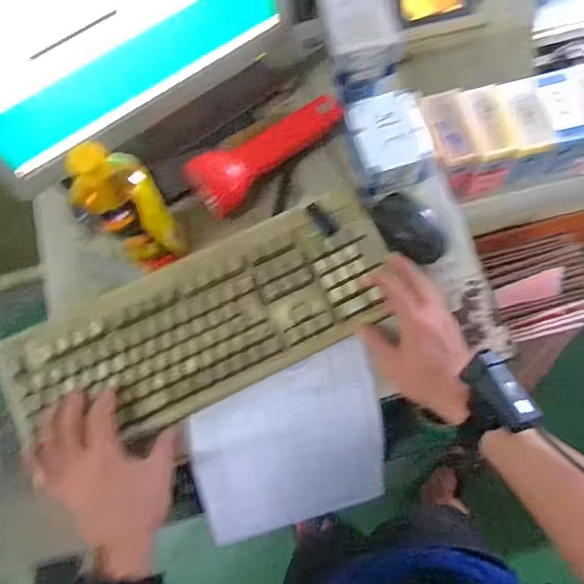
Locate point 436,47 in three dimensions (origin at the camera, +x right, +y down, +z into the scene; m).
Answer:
(0.252, -0.427, 0.842)

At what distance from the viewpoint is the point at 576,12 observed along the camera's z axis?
3.635 feet

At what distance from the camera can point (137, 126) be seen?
58.5 cm

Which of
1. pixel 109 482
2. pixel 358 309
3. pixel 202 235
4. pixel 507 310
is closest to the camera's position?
pixel 109 482

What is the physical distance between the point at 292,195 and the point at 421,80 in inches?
16.30

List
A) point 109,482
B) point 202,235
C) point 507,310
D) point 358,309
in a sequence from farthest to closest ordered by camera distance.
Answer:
1. point 507,310
2. point 202,235
3. point 358,309
4. point 109,482

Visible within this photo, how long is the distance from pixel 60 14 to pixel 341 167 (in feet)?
1.128

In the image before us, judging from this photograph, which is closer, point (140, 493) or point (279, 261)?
point (140, 493)

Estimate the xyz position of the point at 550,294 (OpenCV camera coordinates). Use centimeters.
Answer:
(52.6, 0.6, 97.3)

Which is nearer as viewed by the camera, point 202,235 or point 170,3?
point 170,3

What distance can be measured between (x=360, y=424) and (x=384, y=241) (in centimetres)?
21.5

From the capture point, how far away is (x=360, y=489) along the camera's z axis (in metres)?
0.546

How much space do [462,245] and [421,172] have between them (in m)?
0.102

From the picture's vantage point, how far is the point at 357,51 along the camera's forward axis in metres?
0.576

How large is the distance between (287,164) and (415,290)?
0.827 feet

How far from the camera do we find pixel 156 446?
504mm

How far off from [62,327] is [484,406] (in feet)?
1.484

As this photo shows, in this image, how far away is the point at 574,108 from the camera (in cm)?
74.2

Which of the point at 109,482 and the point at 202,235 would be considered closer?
the point at 109,482

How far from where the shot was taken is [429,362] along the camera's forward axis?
49.6 centimetres

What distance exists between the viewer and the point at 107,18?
1.574ft

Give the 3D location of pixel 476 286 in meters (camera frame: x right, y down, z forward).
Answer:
(0.217, -0.006, 0.565)

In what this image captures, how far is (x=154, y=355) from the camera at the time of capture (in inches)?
21.36
